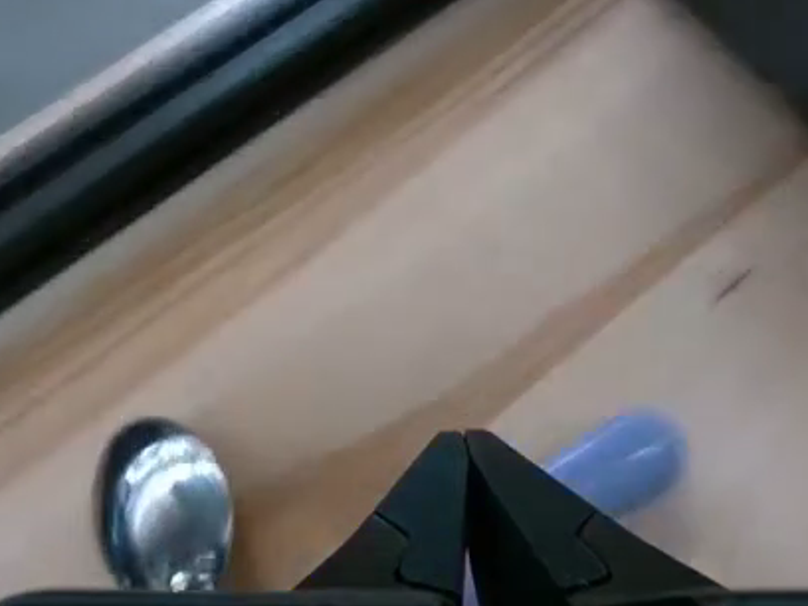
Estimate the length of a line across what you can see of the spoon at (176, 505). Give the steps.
Real size ≈ 2.7 cm
Endpoints: (98, 505), (230, 505)
Apparent size = 230 - 98 = 132 px
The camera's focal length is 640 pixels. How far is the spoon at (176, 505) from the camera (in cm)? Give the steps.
Depth = focal length * real size / apparent size = 640 * 2.7 / 132 = 13.1 cm
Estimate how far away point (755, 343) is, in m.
0.143
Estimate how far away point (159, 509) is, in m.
0.125
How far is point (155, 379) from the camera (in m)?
0.143
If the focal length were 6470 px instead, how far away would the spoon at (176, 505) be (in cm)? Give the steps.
Depth = focal length * real size / apparent size = 6470 * 2.7 / 132 = 132.3 cm
